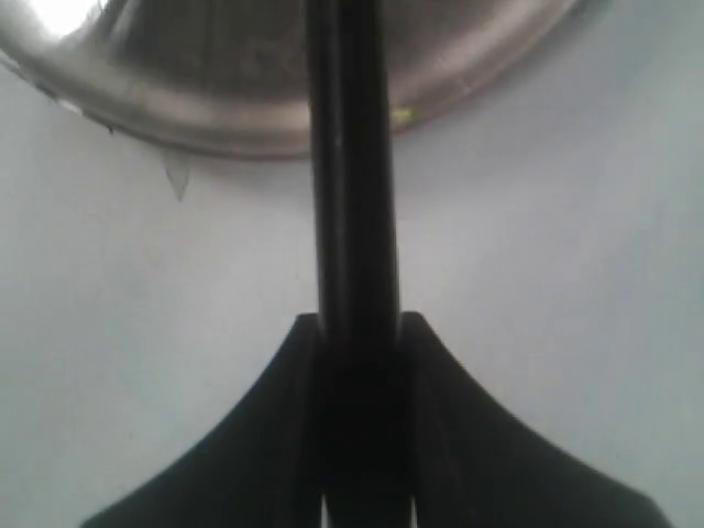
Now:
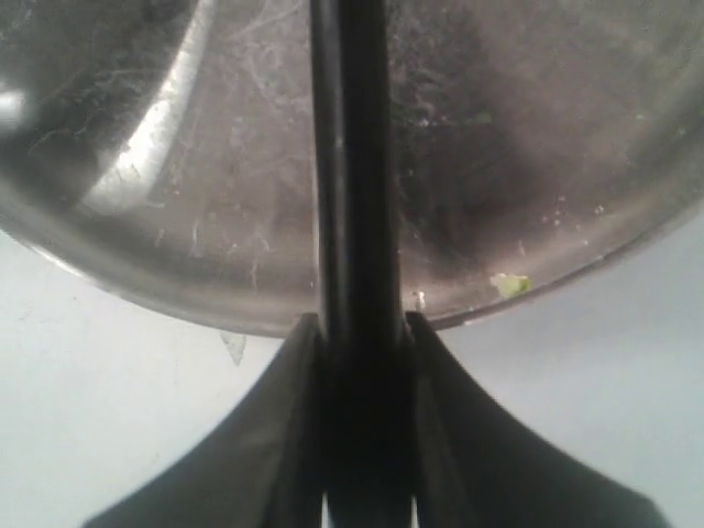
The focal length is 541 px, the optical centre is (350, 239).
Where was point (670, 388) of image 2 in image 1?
[529, 242]
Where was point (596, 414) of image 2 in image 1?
[475, 262]
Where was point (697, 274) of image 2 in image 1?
[552, 151]
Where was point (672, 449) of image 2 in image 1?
[529, 292]
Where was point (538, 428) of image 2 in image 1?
[431, 274]
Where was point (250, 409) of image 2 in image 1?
on the gripper
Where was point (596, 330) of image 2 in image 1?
[478, 194]
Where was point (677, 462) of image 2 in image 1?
[532, 302]
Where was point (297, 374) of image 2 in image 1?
on the gripper
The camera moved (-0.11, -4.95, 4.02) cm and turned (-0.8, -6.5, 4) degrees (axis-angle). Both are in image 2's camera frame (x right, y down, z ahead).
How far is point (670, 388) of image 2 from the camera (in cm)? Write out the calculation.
Same point in image 1: (529, 242)
Lens distortion: small
Without the rotation = (529, 242) rotated by (0.8, 6.5, -4) degrees = (600, 219)
Shift in y = 219 - 388 = -169 px
Pixels from centre = 219 - 239 = -20 px
Depth = (focal length · move down - pixels from centre · move ahead) / shift = (541 · (-4.95) - (-20) · 4.02) / (-169) = (-2677.95 - (-80.4)) / (-169) = -2597.55 / (-169) = 15.4 cm
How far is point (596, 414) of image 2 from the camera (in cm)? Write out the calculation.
Same point in image 1: (475, 262)
Lens distortion: small
Without the rotation = (475, 262) rotated by (0.8, 6.5, -4) degrees = (543, 244)
Shift in y = 244 - 414 = -170 px
Pixels from centre = 244 - 239 = 5 px
Depth = (focal length · move down - pixels from centre · move ahead) / shift = (541 · (-4.95) - 5 · 4.02) / (-170) = (-2677.95 - 20.1) / (-170) = -2698.05 / (-170) = 15.9 cm
